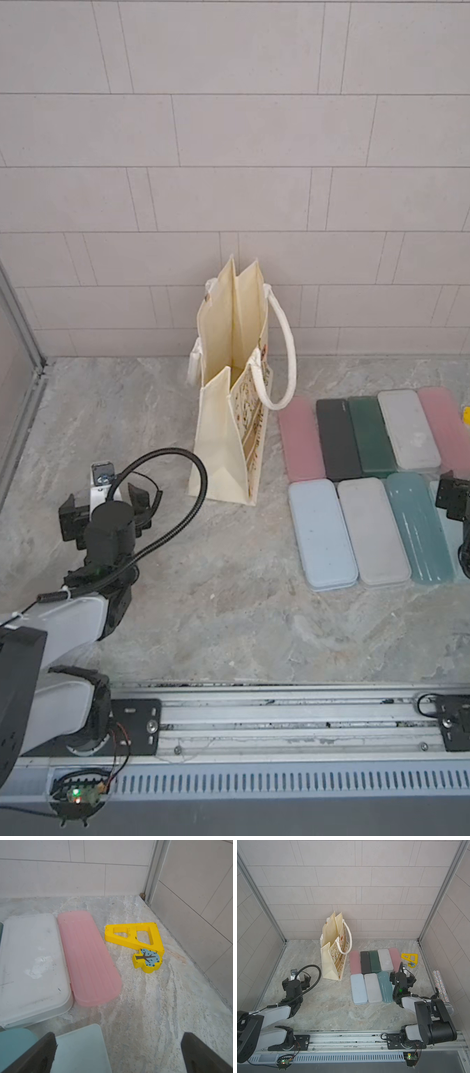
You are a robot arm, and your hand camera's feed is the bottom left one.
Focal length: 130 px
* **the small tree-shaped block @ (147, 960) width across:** 5.3 cm
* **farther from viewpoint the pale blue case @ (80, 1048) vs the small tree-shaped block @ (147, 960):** the small tree-shaped block
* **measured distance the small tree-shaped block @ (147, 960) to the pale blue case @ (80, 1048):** 16.7 cm
